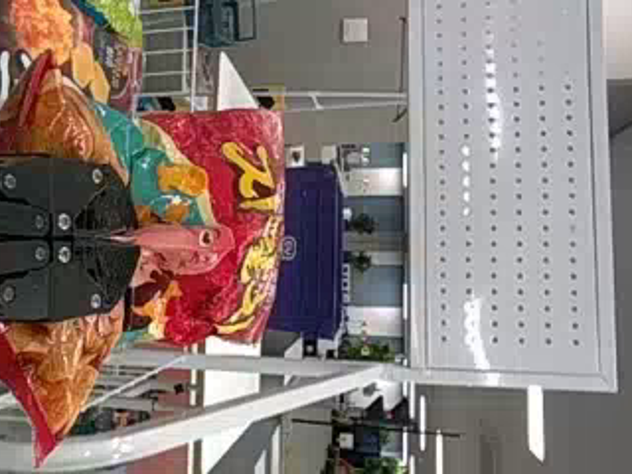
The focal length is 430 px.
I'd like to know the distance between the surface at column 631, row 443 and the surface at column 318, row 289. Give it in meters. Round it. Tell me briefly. 2.2 meters or so.
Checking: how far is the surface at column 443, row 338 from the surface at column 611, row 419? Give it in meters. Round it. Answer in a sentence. I get 2.8 meters.
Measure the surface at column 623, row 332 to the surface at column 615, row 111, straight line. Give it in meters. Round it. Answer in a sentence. It comes to 1.2 meters.
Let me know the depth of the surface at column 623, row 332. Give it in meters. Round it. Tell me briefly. Close to 2.5 meters.
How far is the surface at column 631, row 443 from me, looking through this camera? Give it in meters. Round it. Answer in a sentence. It's roughly 2.4 meters from the lens.
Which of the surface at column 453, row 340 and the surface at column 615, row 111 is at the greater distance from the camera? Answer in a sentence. The surface at column 615, row 111, it's more distant.
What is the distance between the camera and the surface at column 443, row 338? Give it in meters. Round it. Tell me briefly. Roughly 0.5 meters.
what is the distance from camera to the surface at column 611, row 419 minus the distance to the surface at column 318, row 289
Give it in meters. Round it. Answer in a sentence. It's 1.3 meters farther away.
